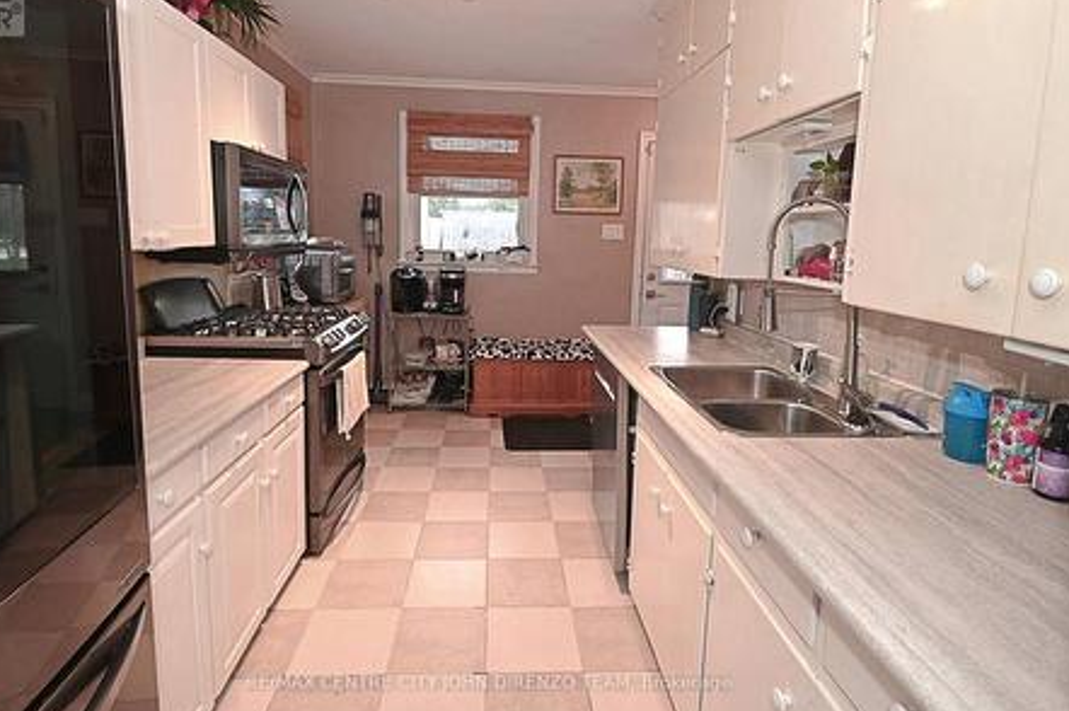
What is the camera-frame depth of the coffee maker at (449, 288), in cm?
424.2
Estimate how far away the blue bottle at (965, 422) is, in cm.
120.4
